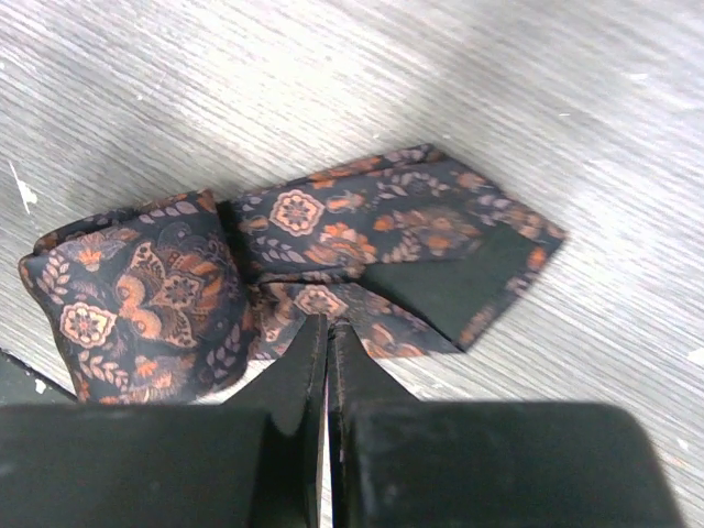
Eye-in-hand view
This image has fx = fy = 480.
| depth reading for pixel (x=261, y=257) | 0.179 m. |
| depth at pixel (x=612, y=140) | 0.147 m. |
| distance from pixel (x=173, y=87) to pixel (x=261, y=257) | 0.071 m. |
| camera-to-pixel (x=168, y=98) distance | 0.175 m. |
